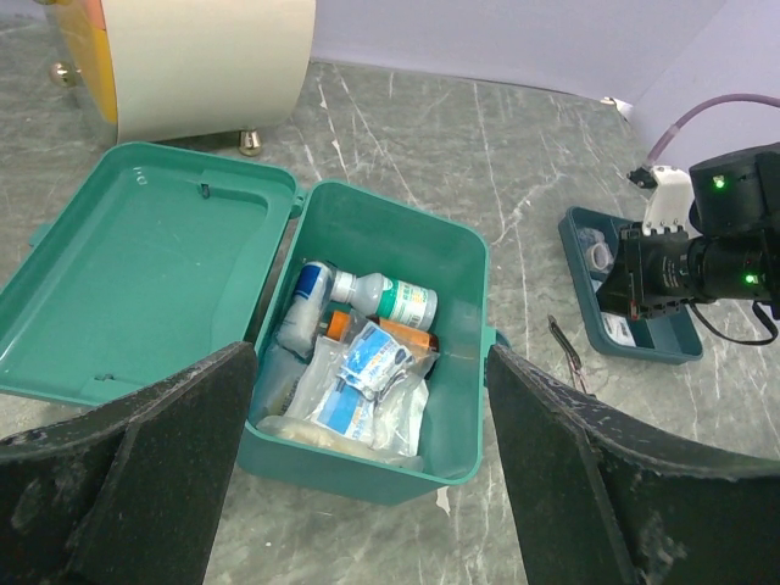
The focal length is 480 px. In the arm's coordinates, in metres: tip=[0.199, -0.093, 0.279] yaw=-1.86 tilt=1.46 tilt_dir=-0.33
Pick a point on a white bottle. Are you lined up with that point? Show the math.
White bottle: at (399, 301)
Going straight down, the gripper lands at: (269, 503)
Offset right in the image ≈ 0.088 m
Offset up in the image ≈ 0.173 m
Image right, in the arm's axes = (cos(yaw), sin(yaw)) = (cos(-1.86), sin(-1.86)) = (-0.285, -0.958)
Image up, in the arm's axes = (-sin(yaw), cos(yaw)) = (0.958, -0.285)
Move = offset right · image right + offset up · image up = 0.088 · (-0.285, -0.958) + 0.173 · (0.958, -0.285) = (0.141, -0.134) m
Goal = tip + move = (0.199, -0.093) + (0.141, -0.134) = (0.340, -0.227) m
Distance to move = √(0.141² + (-0.134)²) = 0.195 m
Lined up (within 0.02 m)? 0.195 ≥ 0.02, so no
